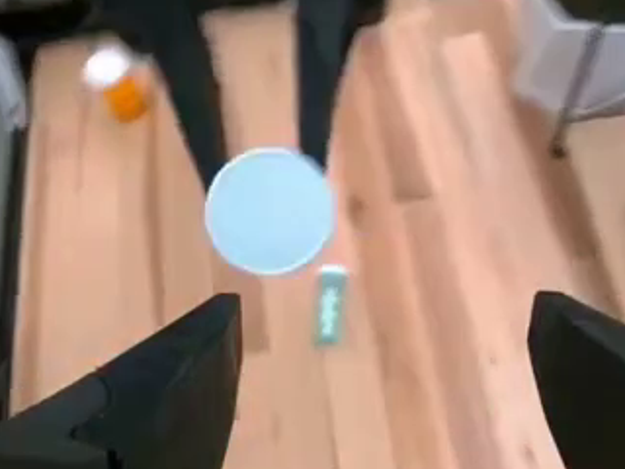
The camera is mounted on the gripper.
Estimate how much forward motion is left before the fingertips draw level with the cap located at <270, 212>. 1.1 in
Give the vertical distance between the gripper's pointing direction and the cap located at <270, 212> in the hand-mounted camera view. up: 0.4 in
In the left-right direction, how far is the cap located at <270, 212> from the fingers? left: 0.9 in
